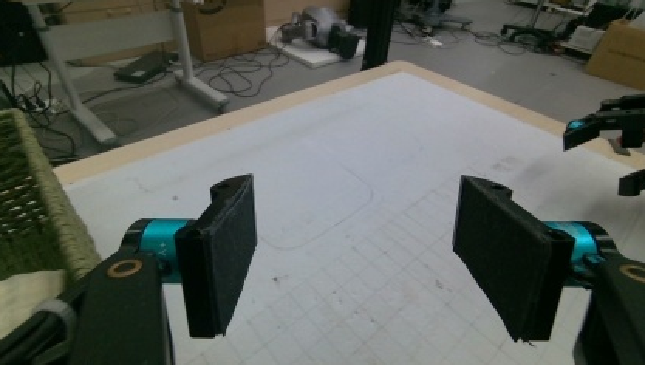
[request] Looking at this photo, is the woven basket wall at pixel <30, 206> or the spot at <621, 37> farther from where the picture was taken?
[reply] the spot at <621, 37>
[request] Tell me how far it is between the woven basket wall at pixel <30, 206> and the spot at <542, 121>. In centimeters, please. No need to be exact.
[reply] 71 centimeters
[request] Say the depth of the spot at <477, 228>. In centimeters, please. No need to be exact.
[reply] 9 centimeters
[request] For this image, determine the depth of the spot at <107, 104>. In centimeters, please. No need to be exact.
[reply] 177 centimeters
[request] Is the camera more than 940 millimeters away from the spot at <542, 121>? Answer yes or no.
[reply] no
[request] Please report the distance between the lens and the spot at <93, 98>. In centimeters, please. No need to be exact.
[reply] 182 centimeters
